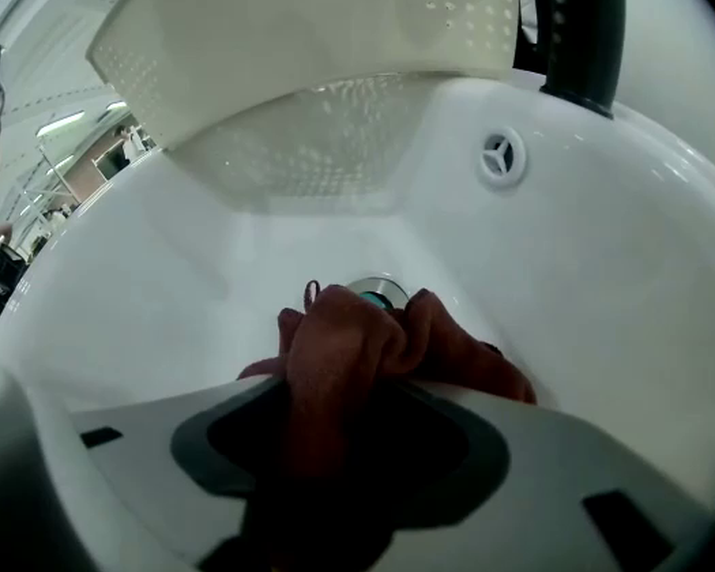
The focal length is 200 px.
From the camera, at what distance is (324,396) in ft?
0.293

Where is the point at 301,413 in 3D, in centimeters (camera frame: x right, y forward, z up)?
(-2.6, 8.9, -6.2)

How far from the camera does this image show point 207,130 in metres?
0.126

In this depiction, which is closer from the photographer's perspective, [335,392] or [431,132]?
[335,392]

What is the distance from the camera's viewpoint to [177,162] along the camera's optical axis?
144 millimetres

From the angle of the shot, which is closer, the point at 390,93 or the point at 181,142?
the point at 390,93

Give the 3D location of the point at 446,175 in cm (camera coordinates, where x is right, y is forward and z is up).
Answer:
(5.9, 12.0, 7.1)

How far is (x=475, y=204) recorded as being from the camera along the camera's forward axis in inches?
4.22

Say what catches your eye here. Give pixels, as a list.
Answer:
- red-brown towel (352, 342)
- white sink (610, 288)

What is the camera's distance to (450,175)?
0.383ft

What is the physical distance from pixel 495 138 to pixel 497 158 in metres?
0.010

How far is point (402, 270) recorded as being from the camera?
166 millimetres

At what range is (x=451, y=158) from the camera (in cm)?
11.0

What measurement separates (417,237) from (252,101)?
0.165m

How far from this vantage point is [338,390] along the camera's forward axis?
0.297 feet

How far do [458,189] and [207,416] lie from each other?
168mm

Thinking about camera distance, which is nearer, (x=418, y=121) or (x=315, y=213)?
(x=418, y=121)
